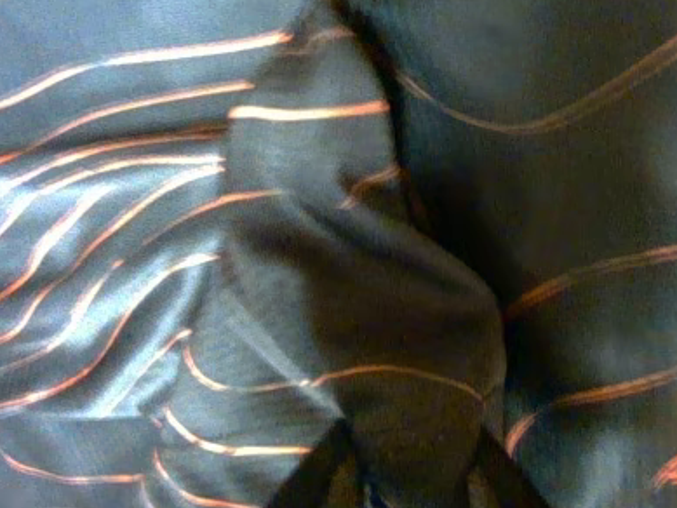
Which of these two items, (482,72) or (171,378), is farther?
(171,378)

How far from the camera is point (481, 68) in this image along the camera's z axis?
8.5 cm

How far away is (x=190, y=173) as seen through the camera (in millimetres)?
110

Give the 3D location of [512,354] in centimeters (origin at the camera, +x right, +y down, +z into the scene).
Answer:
(3.2, 1.8, 10.1)

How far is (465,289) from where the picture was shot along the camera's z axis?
0.090 meters

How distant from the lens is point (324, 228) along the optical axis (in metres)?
0.092

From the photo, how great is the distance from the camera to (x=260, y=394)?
0.320 ft

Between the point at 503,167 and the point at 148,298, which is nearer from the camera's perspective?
the point at 503,167

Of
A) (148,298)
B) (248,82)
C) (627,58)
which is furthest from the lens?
(148,298)

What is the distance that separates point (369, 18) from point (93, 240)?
75 mm

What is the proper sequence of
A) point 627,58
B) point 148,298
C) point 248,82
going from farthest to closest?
point 148,298, point 248,82, point 627,58

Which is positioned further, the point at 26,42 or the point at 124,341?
the point at 124,341

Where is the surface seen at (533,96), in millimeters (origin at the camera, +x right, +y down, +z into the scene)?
(30, -24, 84)

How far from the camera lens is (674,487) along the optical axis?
0.096 meters

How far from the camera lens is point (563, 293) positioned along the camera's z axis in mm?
94

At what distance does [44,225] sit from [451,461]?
97mm

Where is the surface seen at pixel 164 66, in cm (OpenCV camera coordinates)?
(-3.1, -3.3, 10.4)

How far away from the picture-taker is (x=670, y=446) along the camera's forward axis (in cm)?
9.4

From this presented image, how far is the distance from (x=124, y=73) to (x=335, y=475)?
8.0 cm

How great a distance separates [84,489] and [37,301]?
0.071 metres

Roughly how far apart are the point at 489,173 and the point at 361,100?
2.4cm

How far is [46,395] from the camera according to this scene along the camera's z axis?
5.96 inches
